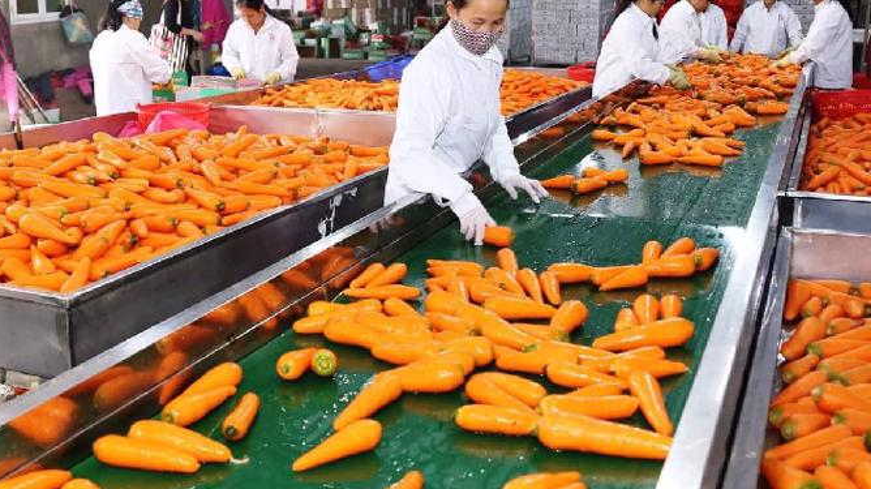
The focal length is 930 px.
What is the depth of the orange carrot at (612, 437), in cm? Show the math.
Edge pixels: (536, 427), (671, 444)
True size ≈ 24.1 cm
Size in the image = √((671 − 536)² + (444 − 427)²) = 136 px
Distance from the camera = focal length × true size ÷ size in the image = 930 × 24.1 ÷ 136 = 164.8 cm
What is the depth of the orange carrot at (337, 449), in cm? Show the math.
Edge pixels: (293, 461), (382, 431)
True size ≈ 16.9 cm
Size in the image = √((382 − 293)² + (461 − 431)²) = 94 px
Distance from the camera = focal length × true size ÷ size in the image = 930 × 16.9 ÷ 94 = 167.2 cm
